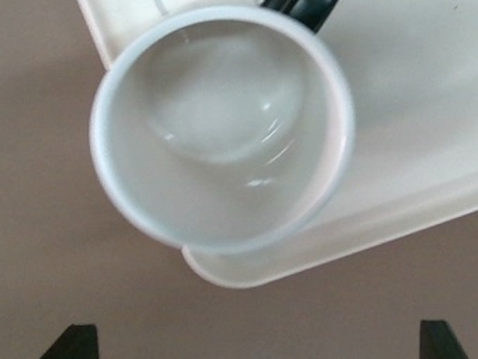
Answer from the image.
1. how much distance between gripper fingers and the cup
Approx. 141 mm
